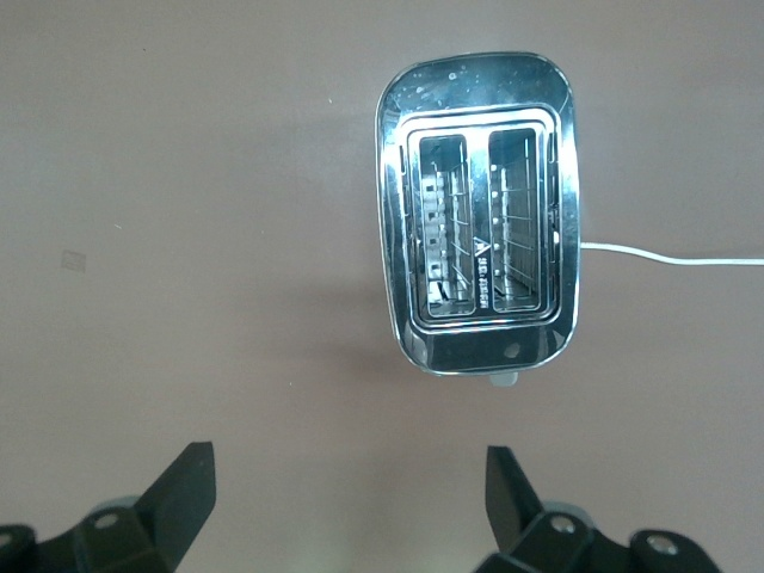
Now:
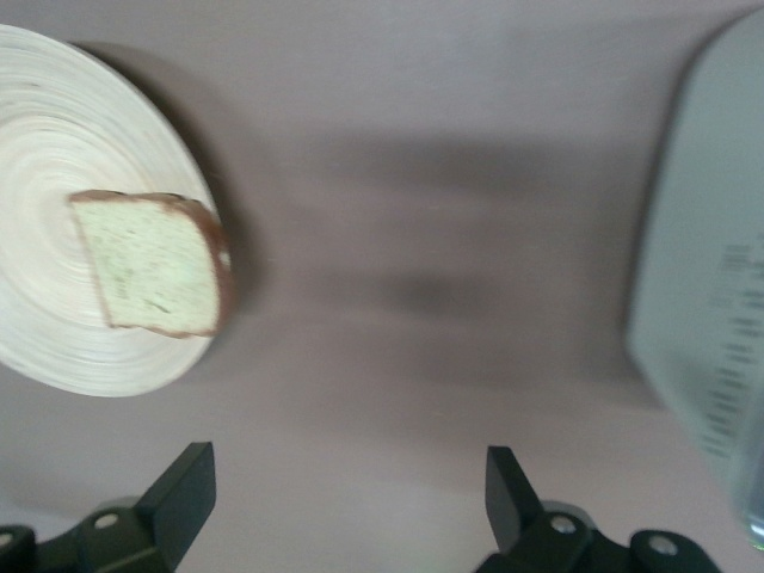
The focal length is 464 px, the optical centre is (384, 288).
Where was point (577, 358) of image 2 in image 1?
[375, 321]
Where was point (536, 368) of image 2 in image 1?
[351, 332]
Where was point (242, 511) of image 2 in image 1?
hidden
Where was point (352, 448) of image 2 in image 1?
[235, 420]
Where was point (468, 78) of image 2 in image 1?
[272, 151]
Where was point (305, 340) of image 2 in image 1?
[191, 336]
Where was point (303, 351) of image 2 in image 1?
[191, 344]
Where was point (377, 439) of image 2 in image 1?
[253, 409]
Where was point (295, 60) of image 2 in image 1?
[169, 149]
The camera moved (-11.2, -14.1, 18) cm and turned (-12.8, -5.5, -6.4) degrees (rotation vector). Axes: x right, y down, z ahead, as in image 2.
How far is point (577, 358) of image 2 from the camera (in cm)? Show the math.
In image 1: (375, 321)
Lens distortion: small
Corrected for the turn = (375, 321) rotated by (12.8, 5.5, 6.4) degrees = (422, 218)
Disparity in x = 422 − 577 = -155 px
Pixels from centre = 422 − 384 = 38 px
Depth = (focal length × move right − pixels from centre × move ahead) / disparity = (464 × (-11.2) − 38 × 18) / (-155) = (-5196.8 − 684) / (-155) = -5880.8 / (-155) = 37.9 cm
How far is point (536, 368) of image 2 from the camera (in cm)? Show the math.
In image 1: (351, 332)
Lens distortion: small
Corrected for the turn = (351, 332) rotated by (12.8, 5.5, 6.4) degrees = (397, 227)
Disparity in y = 227 − 368 = -141 px
Pixels from centre = 227 − 288 = -61 px
Depth = (focal length × move down − pixels from centre × move ahead) / disparity = (464 × (-14.1) − (-61) × 18) / (-141) = (-6542.4 − (-1098)) / (-141) = -5444.4 / (-141) = 38.6 cm
